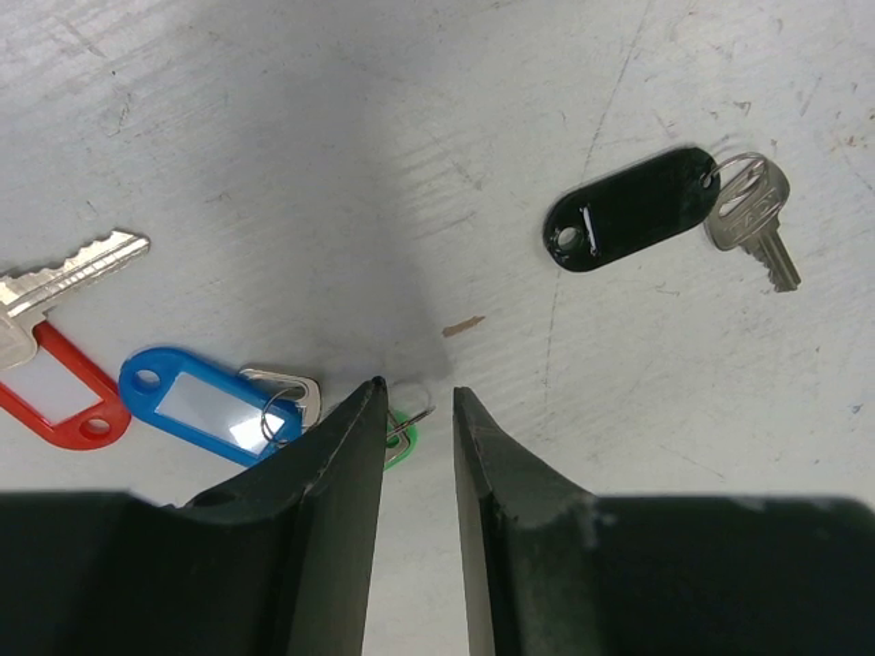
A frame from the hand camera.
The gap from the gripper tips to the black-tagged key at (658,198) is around 3.3 inches.
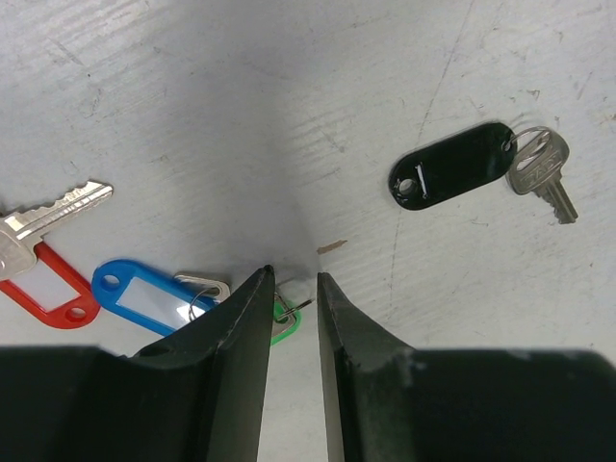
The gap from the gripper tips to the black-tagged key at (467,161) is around 3.1 inches.
